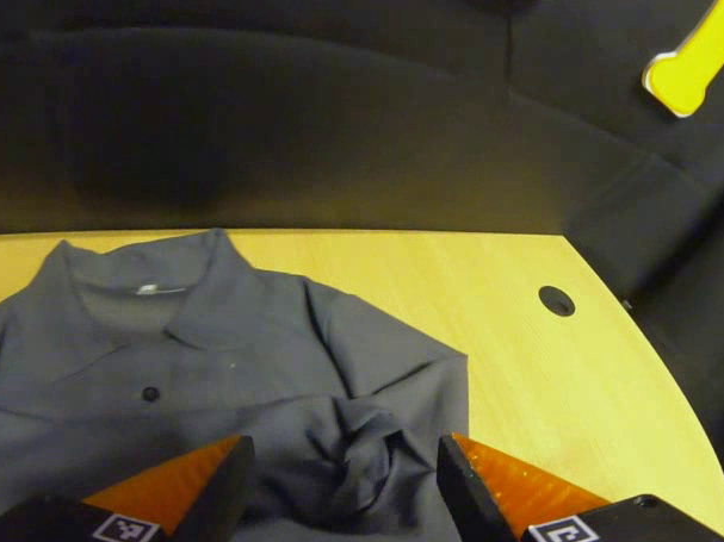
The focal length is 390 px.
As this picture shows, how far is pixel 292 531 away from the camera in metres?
0.19

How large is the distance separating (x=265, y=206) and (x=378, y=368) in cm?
19.5

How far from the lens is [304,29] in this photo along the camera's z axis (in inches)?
7.24

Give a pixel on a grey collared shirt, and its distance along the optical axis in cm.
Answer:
[208, 374], 26.7 cm

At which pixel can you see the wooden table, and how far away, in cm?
(577, 398), 32.4 cm

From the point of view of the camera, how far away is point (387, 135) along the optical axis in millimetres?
282

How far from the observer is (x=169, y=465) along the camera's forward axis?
0.10m

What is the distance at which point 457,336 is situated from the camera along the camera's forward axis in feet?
1.17

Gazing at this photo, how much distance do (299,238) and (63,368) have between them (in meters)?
0.28

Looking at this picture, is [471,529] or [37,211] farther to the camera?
[37,211]

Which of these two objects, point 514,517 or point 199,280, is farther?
point 199,280

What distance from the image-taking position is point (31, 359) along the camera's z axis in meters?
0.22

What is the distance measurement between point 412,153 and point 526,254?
0.27 metres

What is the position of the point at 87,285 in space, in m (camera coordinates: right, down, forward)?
(-0.251, 0.014, 0.285)

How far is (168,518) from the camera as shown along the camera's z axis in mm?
70

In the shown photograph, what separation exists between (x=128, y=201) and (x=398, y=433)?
0.31 m

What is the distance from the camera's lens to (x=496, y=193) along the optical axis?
1.277 ft

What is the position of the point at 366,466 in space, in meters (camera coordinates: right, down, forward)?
(0.004, 0.150, 0.228)

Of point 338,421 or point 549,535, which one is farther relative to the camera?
point 338,421
